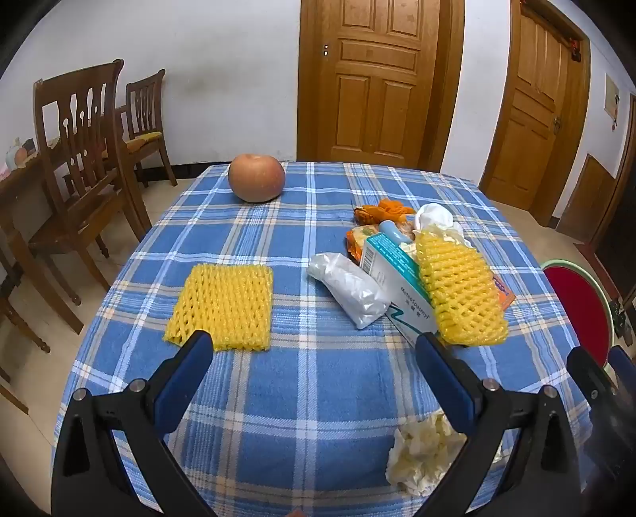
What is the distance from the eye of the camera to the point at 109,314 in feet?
0.577

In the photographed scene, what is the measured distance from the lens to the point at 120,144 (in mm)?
777

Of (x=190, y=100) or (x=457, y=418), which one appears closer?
(x=457, y=418)

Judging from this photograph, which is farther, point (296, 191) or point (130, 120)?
point (130, 120)

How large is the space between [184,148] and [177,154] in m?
0.089

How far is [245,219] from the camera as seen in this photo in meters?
0.290

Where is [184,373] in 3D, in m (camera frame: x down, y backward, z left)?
(0.041, -0.076, 0.049)

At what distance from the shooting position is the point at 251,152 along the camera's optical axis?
4.982ft

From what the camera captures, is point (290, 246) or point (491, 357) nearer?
point (491, 357)

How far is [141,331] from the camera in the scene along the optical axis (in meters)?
0.169

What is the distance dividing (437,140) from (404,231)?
1480mm

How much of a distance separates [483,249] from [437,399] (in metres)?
0.260

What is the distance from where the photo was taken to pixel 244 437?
0.396 feet

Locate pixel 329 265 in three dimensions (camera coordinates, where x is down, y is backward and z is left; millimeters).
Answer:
(1, -199, -11)

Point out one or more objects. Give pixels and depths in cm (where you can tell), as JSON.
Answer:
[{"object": "blue plaid tablecloth", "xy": [310, 398], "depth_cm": 14.4}, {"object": "flat yellow foam net", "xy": [225, 308]}, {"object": "apple", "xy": [256, 177], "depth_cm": 28.5}, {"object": "white plastic packet", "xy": [350, 288], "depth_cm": 17.8}, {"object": "teal-and-white box", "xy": [394, 278], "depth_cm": 17.1}, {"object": "crumpled tissue", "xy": [421, 453]}]

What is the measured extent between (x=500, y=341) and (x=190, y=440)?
0.209m

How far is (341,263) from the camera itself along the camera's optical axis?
20.0 centimetres

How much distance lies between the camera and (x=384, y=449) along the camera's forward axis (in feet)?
0.383
